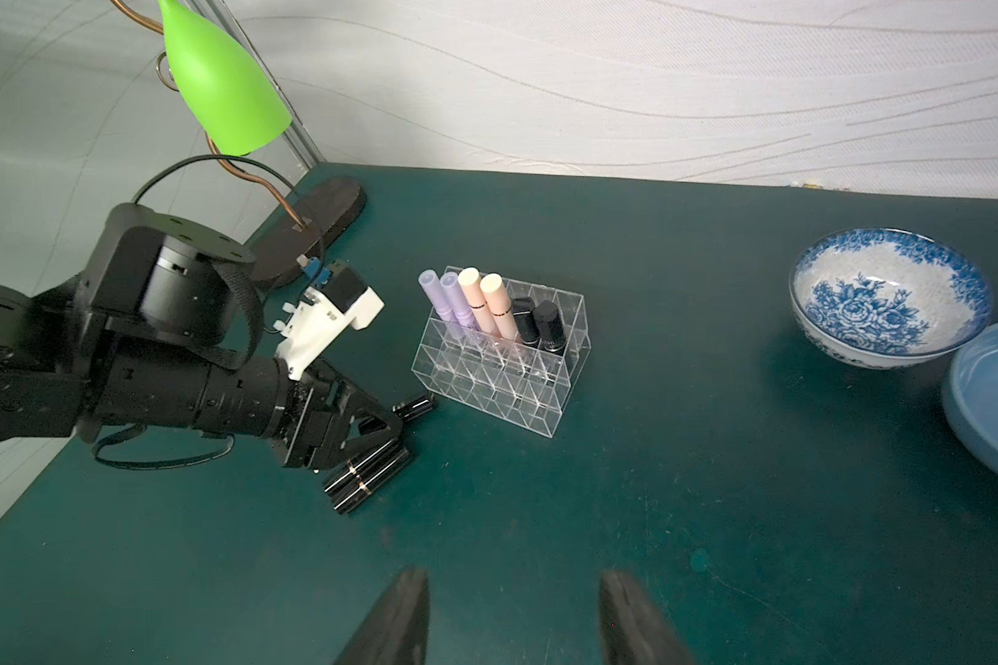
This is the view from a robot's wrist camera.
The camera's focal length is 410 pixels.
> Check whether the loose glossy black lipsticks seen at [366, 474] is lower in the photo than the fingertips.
no
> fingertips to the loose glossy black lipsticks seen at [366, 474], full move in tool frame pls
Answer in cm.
left 12.9 cm, down 17.3 cm, forward 23.4 cm
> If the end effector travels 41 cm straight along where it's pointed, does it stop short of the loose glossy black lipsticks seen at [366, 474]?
no
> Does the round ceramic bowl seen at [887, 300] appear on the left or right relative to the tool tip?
right
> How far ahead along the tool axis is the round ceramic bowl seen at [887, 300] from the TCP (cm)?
~25.6 cm
